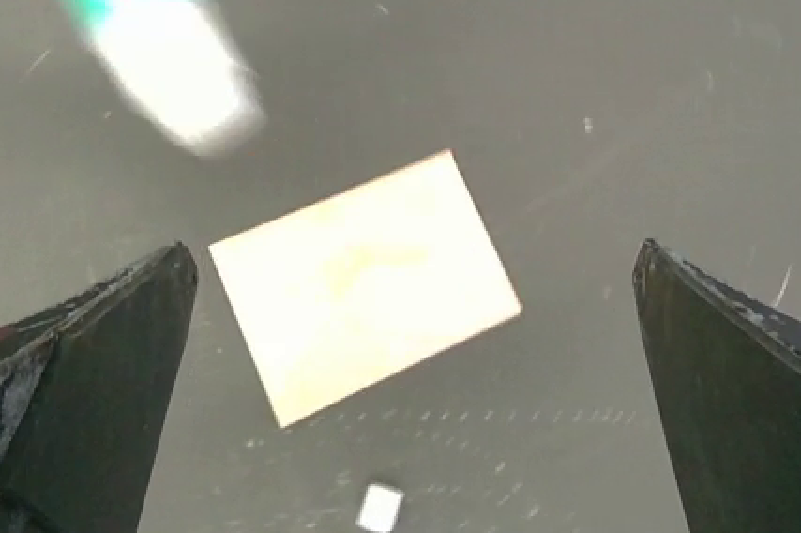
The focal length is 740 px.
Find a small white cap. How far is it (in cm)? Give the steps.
Location: (383, 502)
Edge pixels: (373, 532), (388, 486)
Span in pixels = sqrt((388 - 373)^2 + (532 - 486)^2) = 48 px
Physical span: about 2.6 cm
Distance = focal length * physical span / span in pixels = 740 * 2.6 / 48 = 40.1 cm
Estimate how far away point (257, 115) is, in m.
0.46
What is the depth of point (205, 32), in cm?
12.5
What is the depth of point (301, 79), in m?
0.47
